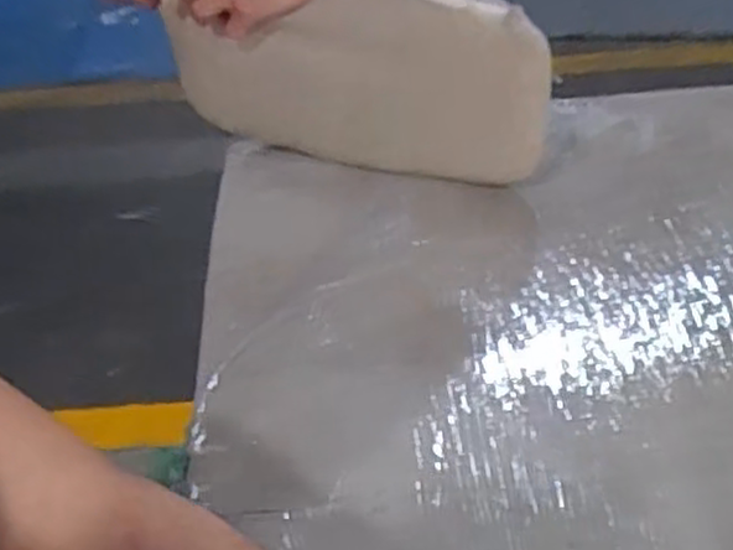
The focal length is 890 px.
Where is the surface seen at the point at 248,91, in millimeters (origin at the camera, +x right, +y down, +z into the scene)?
(-139, -218, 1086)

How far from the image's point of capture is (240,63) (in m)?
1.056

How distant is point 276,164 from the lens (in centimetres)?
115.5

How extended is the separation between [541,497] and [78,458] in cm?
45.8

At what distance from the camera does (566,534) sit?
708 mm

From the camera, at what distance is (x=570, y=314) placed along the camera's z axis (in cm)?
88.4

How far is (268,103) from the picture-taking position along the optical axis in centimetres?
108.6

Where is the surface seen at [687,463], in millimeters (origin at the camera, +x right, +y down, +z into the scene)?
(275, 161, 741)

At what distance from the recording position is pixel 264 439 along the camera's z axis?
813 mm

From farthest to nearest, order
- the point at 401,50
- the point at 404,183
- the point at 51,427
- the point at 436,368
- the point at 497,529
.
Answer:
the point at 404,183 > the point at 401,50 > the point at 436,368 > the point at 497,529 > the point at 51,427

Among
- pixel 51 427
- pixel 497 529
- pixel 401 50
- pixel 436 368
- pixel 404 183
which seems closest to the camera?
pixel 51 427

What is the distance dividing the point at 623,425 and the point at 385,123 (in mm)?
445

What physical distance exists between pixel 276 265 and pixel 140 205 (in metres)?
1.489

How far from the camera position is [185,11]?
102.0cm

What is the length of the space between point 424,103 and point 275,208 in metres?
0.212

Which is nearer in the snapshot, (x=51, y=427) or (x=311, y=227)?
(x=51, y=427)

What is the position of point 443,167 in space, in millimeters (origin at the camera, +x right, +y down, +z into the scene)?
(92, -125, 1046)

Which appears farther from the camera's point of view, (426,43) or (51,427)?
(426,43)

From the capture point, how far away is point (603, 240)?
0.938m

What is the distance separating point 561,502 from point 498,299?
236 millimetres

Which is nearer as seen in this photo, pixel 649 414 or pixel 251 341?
pixel 649 414

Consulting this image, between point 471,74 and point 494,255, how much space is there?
0.190 meters

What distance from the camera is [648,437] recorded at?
2.513 ft
